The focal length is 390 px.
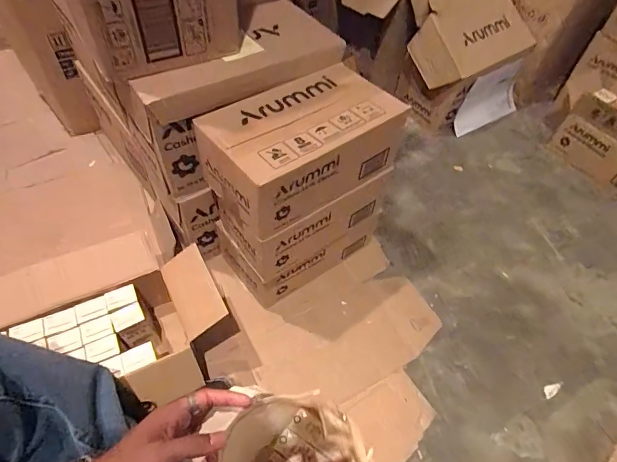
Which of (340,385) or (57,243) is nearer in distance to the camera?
(340,385)

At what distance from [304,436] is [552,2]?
4.129 ft

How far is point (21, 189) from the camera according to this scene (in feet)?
3.033

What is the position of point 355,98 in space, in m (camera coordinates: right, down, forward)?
(0.076, -0.215, 0.623)

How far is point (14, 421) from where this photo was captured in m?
0.402

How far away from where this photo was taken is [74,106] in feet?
3.285

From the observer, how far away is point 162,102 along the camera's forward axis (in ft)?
1.780

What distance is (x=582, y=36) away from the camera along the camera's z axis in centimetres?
112.4

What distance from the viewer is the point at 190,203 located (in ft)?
2.315

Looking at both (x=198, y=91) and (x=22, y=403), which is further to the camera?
(x=198, y=91)

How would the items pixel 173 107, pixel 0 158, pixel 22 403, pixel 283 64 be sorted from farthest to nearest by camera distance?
pixel 0 158
pixel 283 64
pixel 173 107
pixel 22 403

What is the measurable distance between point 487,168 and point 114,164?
101.6 cm

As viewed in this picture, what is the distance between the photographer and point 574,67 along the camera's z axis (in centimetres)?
116.0

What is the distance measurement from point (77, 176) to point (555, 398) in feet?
3.811

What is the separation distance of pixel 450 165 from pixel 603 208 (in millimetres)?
405

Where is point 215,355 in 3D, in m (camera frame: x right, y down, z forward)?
(-0.174, 0.234, 0.723)

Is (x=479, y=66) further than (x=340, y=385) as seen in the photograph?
Yes

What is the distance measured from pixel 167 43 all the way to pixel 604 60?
1.182 meters

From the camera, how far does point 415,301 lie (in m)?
0.830

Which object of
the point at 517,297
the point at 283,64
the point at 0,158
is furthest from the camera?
the point at 0,158

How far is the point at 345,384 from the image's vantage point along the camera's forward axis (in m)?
0.716

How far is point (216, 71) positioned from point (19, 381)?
46.9 centimetres

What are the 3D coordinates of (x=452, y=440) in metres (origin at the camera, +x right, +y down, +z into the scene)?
(0.249, 0.363, 0.671)
